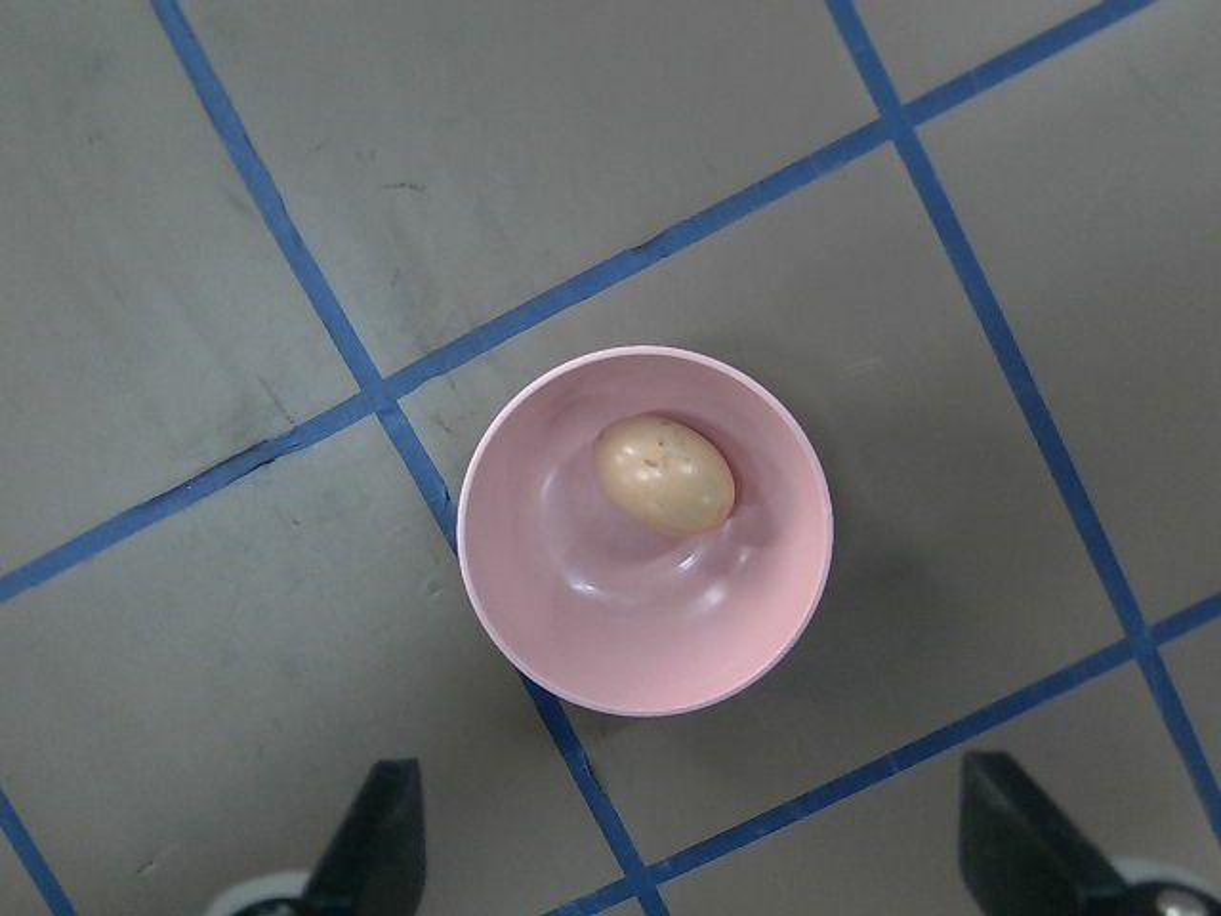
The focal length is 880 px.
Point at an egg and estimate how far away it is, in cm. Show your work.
Pixel: (659, 468)
Edge pixels: (604, 430), (726, 518)
Apparent span = sqrt((726 - 604)^2 + (518 - 430)^2) = 150 px
Physical span ≈ 5.3 cm
Distance from the camera = focal length * physical span / apparent span = 880 * 5.3 / 150 = 31.1 cm
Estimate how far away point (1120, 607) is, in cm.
32.8
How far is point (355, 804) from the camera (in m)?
0.13
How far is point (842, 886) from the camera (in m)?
0.34
